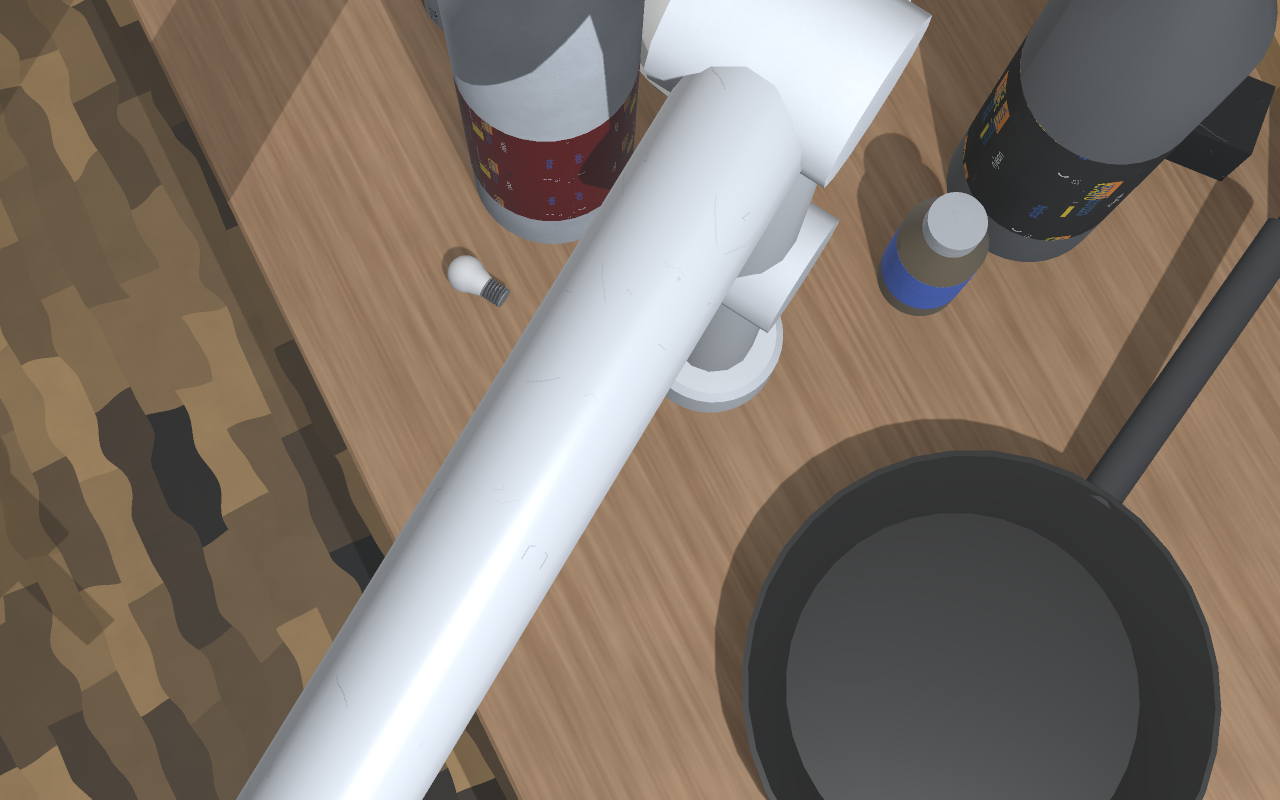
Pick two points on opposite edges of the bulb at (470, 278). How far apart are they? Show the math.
Actual size ≈ 3.5 cm
Endpoints: (452, 261), (499, 306)
Apparent size = √((499 − 452)² + (306 − 261)²) = 65 px
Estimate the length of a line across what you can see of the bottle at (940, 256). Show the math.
Actual size ≈ 4.4 cm
Endpoints: (898, 228), (971, 277)
Apparent size = √((971 − 898)² + (277 − 228)²) = 88 px
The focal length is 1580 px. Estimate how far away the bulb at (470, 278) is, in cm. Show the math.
Distance from the camera = focal length × actual size ÷ apparent size = 1580 × 3.5 ÷ 65 = 85.1 cm
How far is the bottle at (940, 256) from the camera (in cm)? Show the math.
Distance from the camera = focal length × actual size ÷ apparent size = 1580 × 4.4 ÷ 88 = 79.0 cm
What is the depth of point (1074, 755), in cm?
82.3
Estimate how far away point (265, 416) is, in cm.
158.6
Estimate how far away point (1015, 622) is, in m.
0.836
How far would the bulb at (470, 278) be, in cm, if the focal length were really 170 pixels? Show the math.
Distance from the camera = focal length × actual size ÷ apparent size = 170 × 3.5 ÷ 65 = 9.2 cm
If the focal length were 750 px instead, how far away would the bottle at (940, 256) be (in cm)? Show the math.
Distance from the camera = focal length × actual size ÷ apparent size = 750 × 4.4 ÷ 88 = 37.5 cm
